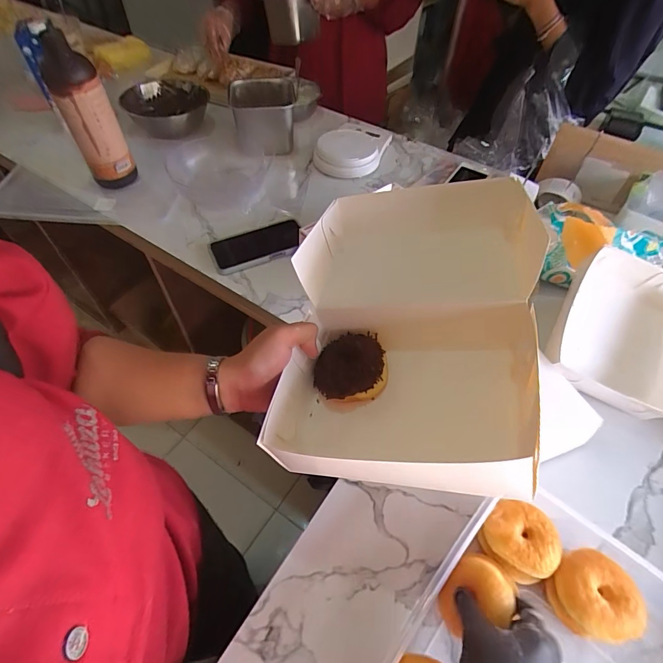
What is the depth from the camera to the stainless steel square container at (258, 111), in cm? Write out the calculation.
Opposite edges: (264, 78), (264, 155)
True size across the view ≈ 17.7 cm
Size in the image = 155 - 78 = 77 px
Focal length ≈ 390 px
Depth = focal length · true size / size in the image = 390 · 17.7 / 77 = 89.6 cm
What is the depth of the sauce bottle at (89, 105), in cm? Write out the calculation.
Opposite edges: (47, 23), (123, 188)
True size across the view ≈ 32.9 cm
Size in the image = √((123 - 47)² + (188 - 23)²) = 182 px
Depth = focal length · true size / size in the image = 390 · 32.9 / 182 = 70.5 cm
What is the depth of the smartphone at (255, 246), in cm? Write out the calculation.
Opposite edges: (213, 260), (300, 233)
True size across the view ≈ 16.1 cm
Size in the image = √((300 - 213)² + (260 - 233)²) = 91 px
Depth = focal length · true size / size in the image = 390 · 16.1 / 91 = 69.0 cm
